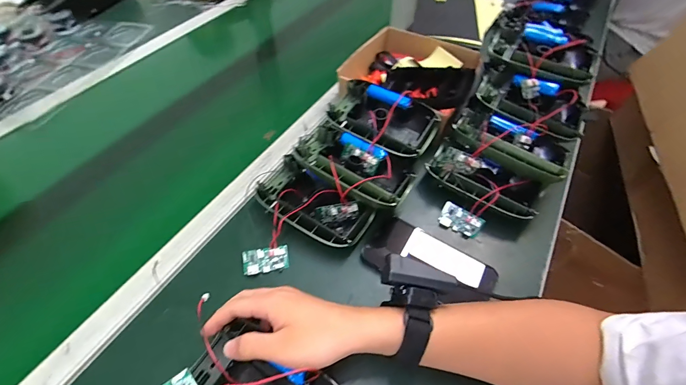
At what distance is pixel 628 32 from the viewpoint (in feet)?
3.381

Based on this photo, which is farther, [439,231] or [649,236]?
[649,236]

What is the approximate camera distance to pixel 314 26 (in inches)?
41.38

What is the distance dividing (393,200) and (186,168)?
93.1cm

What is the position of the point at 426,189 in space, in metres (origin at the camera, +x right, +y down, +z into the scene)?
(0.126, -0.005, 0.511)

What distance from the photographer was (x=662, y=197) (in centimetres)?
58.8

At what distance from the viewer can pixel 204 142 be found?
1115 millimetres

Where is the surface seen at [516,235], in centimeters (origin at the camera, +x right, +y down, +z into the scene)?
(23.8, 6.0, 46.7)

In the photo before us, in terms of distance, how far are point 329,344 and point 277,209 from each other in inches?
7.81

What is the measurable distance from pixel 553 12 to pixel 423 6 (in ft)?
1.013

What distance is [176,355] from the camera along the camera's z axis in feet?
1.224

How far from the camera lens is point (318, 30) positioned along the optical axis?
3.482ft

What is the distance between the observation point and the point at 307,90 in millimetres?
1208

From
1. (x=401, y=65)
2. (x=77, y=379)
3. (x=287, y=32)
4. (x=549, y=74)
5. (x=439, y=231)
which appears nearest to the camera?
(x=77, y=379)

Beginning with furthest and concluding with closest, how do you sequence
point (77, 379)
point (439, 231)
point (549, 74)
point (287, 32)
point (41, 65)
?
point (287, 32) > point (41, 65) > point (549, 74) > point (439, 231) > point (77, 379)

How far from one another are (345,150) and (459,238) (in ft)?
0.651

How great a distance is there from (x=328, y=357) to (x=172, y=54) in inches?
46.77

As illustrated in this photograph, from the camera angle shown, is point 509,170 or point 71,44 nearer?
point 509,170

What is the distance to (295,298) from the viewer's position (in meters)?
0.331

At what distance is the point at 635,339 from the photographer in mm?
290

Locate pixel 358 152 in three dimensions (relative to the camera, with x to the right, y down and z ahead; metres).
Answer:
(0.022, -0.056, 0.469)

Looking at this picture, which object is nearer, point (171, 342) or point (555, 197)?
point (171, 342)

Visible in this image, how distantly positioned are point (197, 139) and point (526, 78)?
94.3 cm
